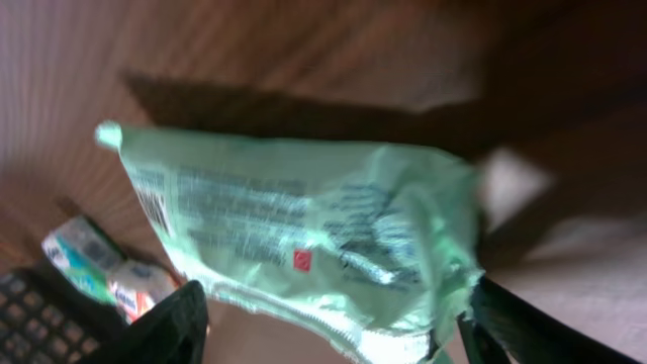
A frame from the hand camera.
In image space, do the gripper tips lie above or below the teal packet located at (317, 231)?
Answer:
below
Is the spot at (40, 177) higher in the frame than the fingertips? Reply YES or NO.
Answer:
YES
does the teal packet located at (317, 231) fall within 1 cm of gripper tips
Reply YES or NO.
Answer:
NO
